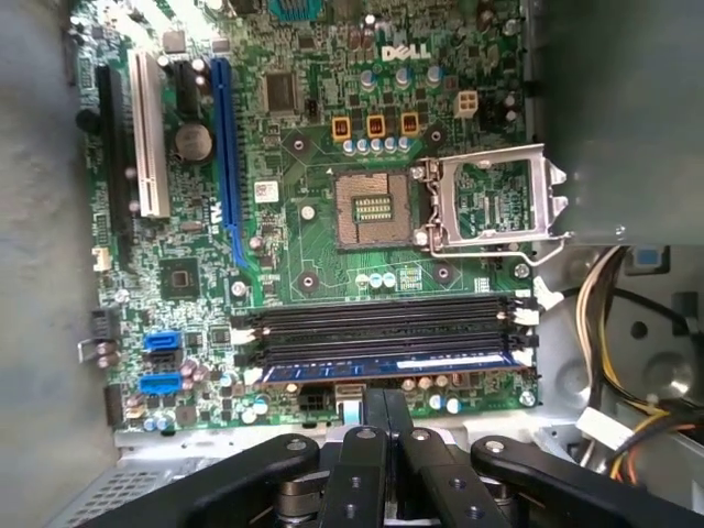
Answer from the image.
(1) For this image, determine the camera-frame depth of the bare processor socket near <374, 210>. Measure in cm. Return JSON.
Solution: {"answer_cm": 23.9}
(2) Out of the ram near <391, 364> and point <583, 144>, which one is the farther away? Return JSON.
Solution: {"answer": "ram near <391, 364>"}
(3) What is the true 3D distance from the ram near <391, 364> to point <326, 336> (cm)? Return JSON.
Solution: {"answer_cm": 3.9}
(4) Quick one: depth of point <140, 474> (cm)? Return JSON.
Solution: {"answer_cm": 23.8}
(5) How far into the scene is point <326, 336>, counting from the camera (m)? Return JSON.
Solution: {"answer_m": 0.240}
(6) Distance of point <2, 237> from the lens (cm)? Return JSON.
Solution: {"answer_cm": 18.7}
